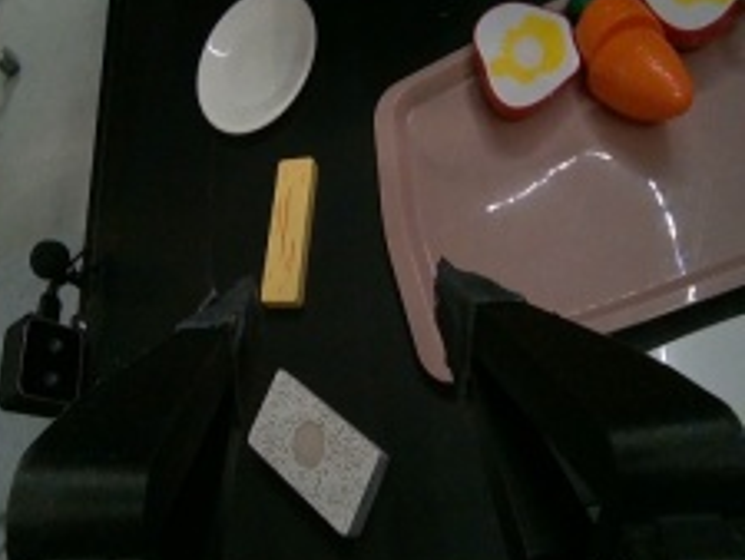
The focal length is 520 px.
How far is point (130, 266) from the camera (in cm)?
40.4
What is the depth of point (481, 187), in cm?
31.3
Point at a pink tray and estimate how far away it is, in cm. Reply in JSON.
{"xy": [557, 226], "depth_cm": 28.8}
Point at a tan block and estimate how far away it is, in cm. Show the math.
Location: (296, 233)
Edge pixels: (270, 229), (310, 234)
Apparent size = √((310 - 270)² + (234 - 229)²) = 40 px
Physical size ≈ 2.8 cm
Depth = focal length × physical size / apparent size = 520 × 2.8 / 40 = 36.4 cm
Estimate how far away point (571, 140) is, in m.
0.300
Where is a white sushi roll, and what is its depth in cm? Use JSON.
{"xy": [322, 452], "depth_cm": 28.1}
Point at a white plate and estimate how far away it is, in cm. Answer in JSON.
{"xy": [256, 61], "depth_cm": 41.6}
